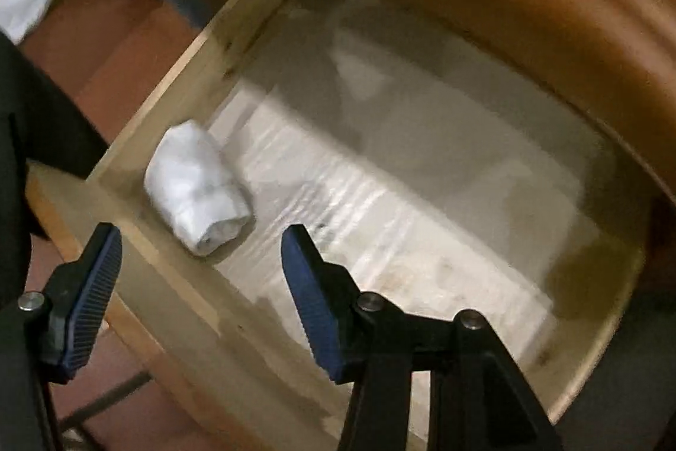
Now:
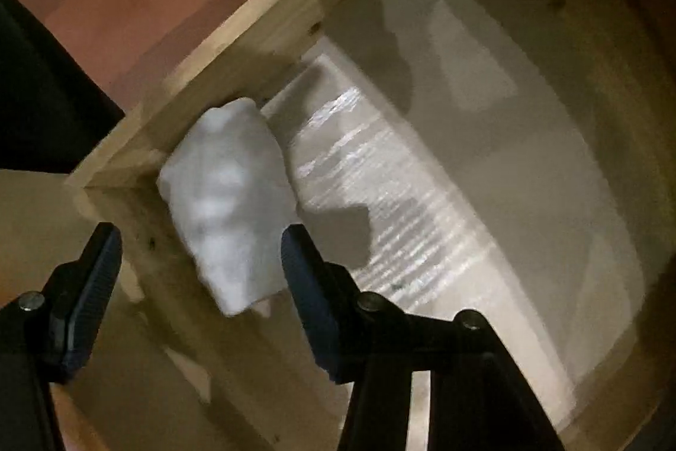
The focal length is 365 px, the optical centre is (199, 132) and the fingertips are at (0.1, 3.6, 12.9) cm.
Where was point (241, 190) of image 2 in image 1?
[199, 176]
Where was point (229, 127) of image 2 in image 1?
[185, 137]
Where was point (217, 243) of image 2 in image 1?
[187, 212]
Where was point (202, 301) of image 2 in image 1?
[179, 250]
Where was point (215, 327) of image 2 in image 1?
[193, 266]
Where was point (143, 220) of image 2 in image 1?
[138, 205]
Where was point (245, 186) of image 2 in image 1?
[201, 173]
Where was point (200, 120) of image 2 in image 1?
[165, 135]
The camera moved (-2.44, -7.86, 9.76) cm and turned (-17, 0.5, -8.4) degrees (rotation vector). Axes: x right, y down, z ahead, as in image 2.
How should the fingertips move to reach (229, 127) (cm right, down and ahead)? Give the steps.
In image 1: (185, 137)
Lens distortion: small
With the camera's turn undone = (185, 137) rotated by (17, -0.5, 8.4) degrees = (189, 24)
Parallax in y = 24 - 127 = -103 px
Pixels from centre = 24 - 132 = -108 px
Depth = (focal length * move down - pixels from centre * move ahead) / parallax = (365 * (-7.86) - (-108) * 9.76) / (-103) = (-2868.9 - (-1054.08)) / (-103) = -1814.82 / (-103) = 17.6 cm
Right of the camera = (x - centre x) * depth / focal length = (229 - 199) * 17.6 / 365 = 1.4 cm
Down from the camera = (y - centre y) * depth / focal length = (127 - 132) * 17.6 / 365 = -0.2 cm
From the fingertips = (right, down, depth) - fingertips = (1.4, -0.2, 17.6) - (0.1, 3.6, 12.9) = (1.3, -3.8, 4.7) cm
Between the fingers? no
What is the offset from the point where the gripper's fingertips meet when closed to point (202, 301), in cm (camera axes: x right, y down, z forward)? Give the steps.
In image 1: (179, 250)
Lens distortion: small
With the camera's turn undone = (179, 250) rotated by (17, -0.5, 8.4) degrees = (168, 134)
Parallax in y = 134 - 301 = -167 px
Pixels from centre = 134 - 132 = 2 px
Depth = (focal length * move down - pixels from centre * move ahead) / parallax = (365 * (-7.86) - 2 * 9.76) / (-167) = (-2868.9 - 19.52) / (-167) = -2888.42 / (-167) = 17.3 cm
Right of the camera ~ 0.2 cm
Down from the camera ~ 8.7 cm
From the fingertips = (right, down, depth) - fingertips = (0.2, 8.7, 17.3) - (0.1, 3.6, 12.9) = (0.1, 5.1, 4.4) cm
Between the fingers? no
